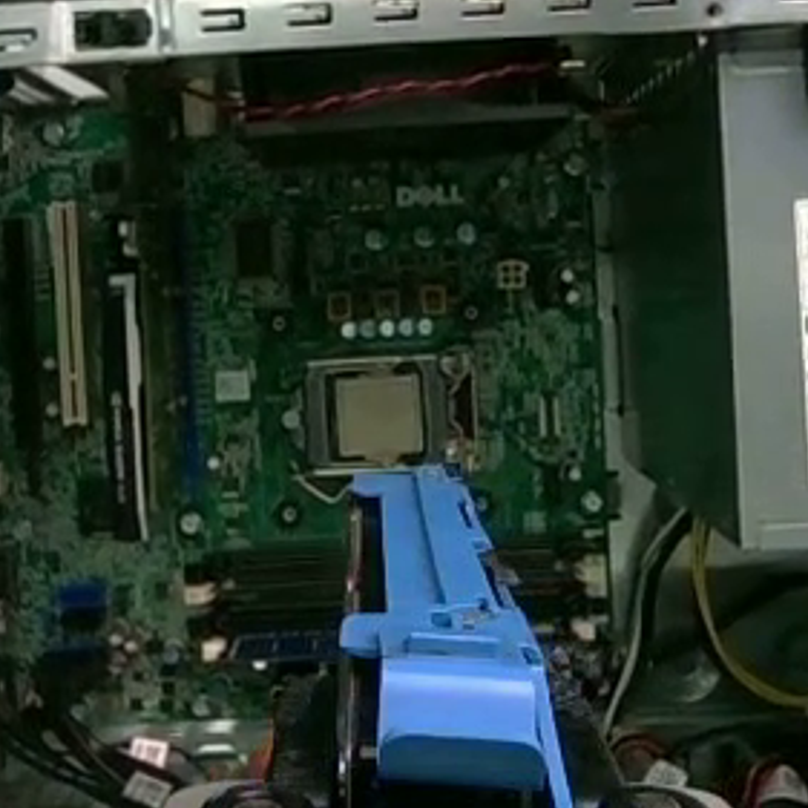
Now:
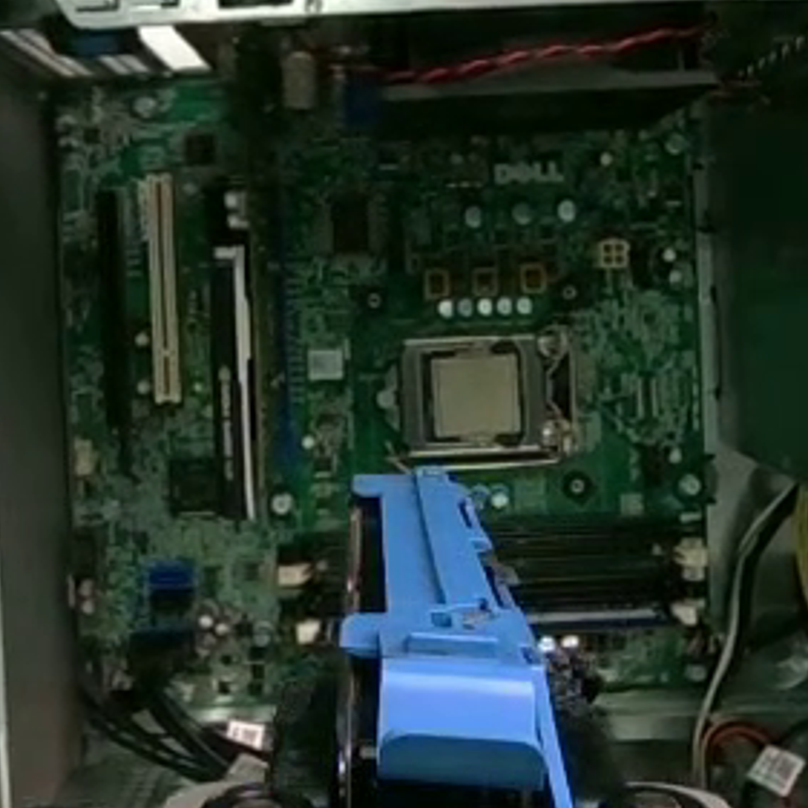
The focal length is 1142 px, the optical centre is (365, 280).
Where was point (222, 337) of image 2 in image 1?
[113, 364]
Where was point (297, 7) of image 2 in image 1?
[151, 48]
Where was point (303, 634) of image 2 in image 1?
[208, 652]
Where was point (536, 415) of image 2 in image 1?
[438, 434]
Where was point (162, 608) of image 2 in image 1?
[74, 626]
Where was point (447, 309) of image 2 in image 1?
[349, 330]
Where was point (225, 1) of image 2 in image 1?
[84, 43]
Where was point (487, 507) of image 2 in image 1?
hidden
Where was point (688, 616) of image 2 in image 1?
[587, 632]
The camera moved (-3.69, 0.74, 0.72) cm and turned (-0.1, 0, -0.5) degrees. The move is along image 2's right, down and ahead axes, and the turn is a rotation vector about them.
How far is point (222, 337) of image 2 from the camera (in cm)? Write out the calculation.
In image 1: (113, 364)
Lens distortion: small
With the camera's turn undone = (113, 364) rotated by (0.1, 0, 0.5) degrees = (112, 360)
Disparity in x = 112 - 222 = -110 px
Pixels from centre = 112 - 365 = -253 px
Depth = (focal length · move right - pixels from centre · move ahead) / disparity = (1142 · (-3.69) - (-253) · 0.72) / (-110) = (-4213.98 - (-182.16)) / (-110) = -4031.82 / (-110) = 36.7 cm
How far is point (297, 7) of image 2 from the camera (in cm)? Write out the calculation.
In image 1: (151, 48)
Lens distortion: small
With the camera's turn undone = (151, 48) rotated by (0.1, 0, 0.5) degrees = (153, 44)
Disparity in x = 153 - 297 = -144 px
Pixels from centre = 153 - 365 = -212 px
Depth = (focal length · move right - pixels from centre · move ahead) / disparity = (1142 · (-3.69) - (-212) · 0.72) / (-144) = (-4213.98 - (-152.64)) / (-144) = -4061.34 / (-144) = 28.2 cm
